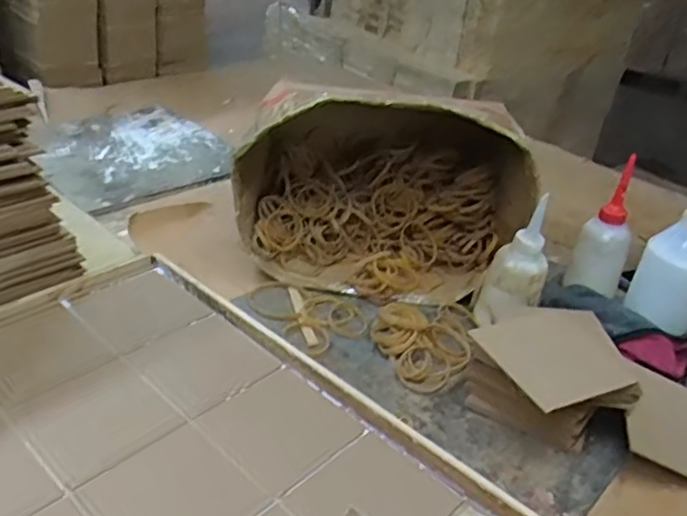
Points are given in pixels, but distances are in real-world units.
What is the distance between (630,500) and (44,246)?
594mm

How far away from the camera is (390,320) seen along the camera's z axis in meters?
0.659

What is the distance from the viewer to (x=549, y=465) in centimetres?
54.7

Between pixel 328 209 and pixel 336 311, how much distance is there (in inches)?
5.69

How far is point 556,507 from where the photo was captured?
509 millimetres

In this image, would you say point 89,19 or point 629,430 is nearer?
point 629,430

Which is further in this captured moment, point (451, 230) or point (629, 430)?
point (451, 230)

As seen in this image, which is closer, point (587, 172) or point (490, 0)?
point (587, 172)

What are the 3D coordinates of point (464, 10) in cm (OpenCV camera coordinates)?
(34.4, -70.4, 182.5)

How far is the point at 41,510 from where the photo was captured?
0.464 m

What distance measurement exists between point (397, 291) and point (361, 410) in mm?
198

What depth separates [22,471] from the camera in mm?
487

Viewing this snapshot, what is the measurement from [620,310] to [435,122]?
0.307 metres

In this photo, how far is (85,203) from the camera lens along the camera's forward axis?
865mm

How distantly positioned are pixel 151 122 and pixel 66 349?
60.6 centimetres

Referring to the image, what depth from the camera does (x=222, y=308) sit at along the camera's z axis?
0.670m

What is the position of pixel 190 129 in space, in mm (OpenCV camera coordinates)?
(-262, -220, 1101)

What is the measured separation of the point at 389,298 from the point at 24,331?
0.378m

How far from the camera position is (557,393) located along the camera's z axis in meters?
0.512

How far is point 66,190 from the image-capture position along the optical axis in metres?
0.889

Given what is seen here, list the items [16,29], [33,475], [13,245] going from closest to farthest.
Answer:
[33,475], [13,245], [16,29]

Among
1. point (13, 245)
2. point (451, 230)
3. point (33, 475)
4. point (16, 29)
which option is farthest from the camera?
point (16, 29)

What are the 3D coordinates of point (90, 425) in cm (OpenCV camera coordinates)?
(-21.0, 13.9, 53.3)
